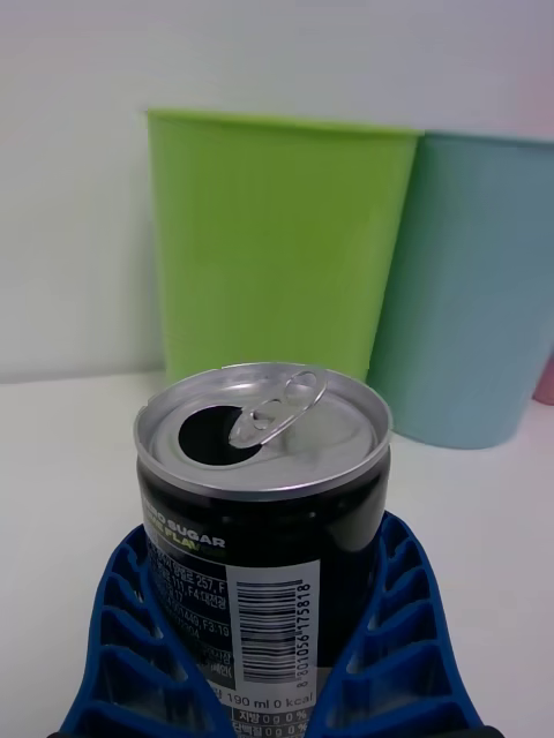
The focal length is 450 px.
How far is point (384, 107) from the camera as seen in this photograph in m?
0.39

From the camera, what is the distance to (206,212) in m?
0.23

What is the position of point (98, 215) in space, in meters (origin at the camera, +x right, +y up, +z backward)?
(-0.142, 0.126, -0.363)

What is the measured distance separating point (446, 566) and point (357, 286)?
176 millimetres

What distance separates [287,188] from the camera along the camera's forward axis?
0.22 m

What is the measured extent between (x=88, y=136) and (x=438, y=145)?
0.25 metres

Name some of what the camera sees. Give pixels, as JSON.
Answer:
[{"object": "small black aluminium can", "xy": [263, 506]}]

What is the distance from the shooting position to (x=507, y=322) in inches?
12.25

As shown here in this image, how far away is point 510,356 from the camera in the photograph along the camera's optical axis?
32.7cm

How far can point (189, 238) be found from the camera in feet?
0.80

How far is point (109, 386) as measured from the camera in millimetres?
422

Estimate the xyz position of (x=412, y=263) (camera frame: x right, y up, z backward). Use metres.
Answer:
(0.096, 0.076, -0.316)

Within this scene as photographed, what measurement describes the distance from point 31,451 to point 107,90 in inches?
10.71

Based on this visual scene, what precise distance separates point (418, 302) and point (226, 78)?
22.6 centimetres

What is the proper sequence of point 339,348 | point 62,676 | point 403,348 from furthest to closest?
point 403,348 > point 339,348 > point 62,676

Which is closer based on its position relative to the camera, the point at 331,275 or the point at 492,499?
the point at 331,275

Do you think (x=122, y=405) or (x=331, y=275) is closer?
(x=331, y=275)

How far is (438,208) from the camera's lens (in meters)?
0.29
